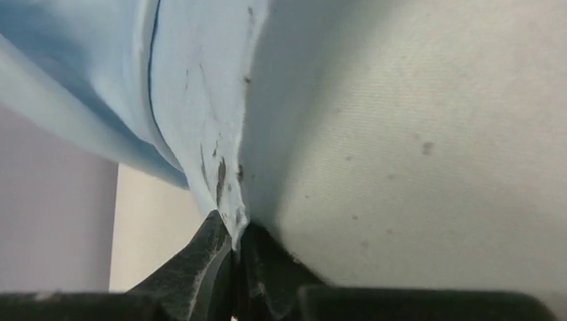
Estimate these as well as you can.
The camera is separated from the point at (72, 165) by 62.2 cm.
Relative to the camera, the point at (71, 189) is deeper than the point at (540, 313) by 58.9 cm.
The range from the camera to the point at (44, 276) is 59.3 cm.
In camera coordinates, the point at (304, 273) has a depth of 9.0 cm.
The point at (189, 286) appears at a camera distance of 7.9 cm.
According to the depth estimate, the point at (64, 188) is 61.3 cm from the camera.
